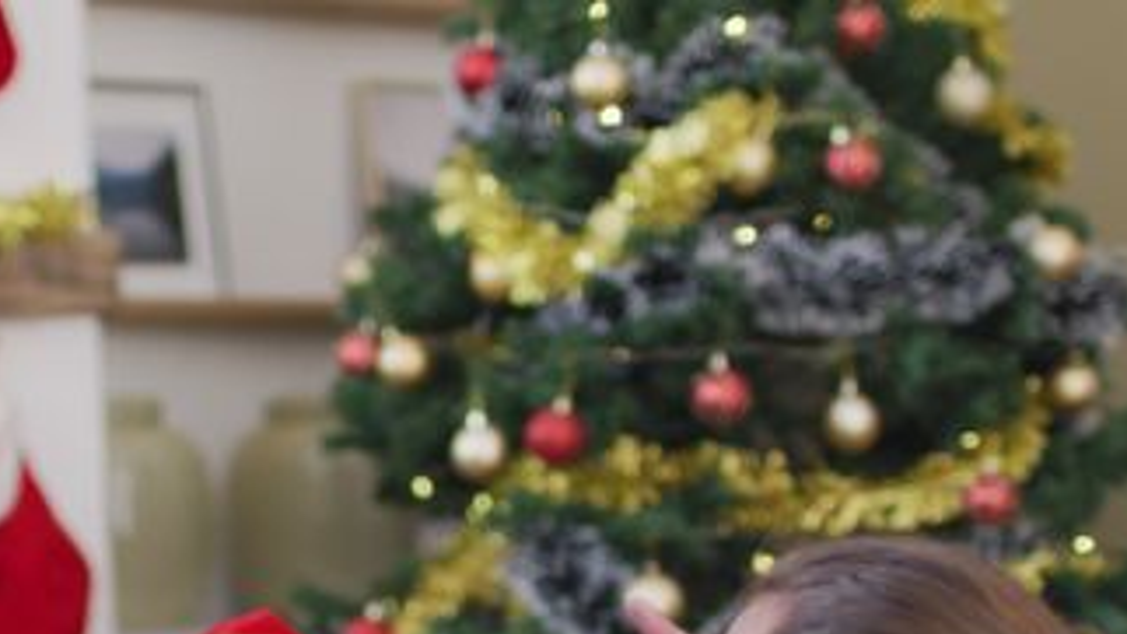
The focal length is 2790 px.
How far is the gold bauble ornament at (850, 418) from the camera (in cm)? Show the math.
Edge pixels: (851, 374), (851, 453)
Physical size ≈ 10.6 cm
Apparent size = 453 − 374 = 79 px
Distance from the camera = focal length × physical size ÷ apparent size = 2790 × 10.6 ÷ 79 = 374.4 cm
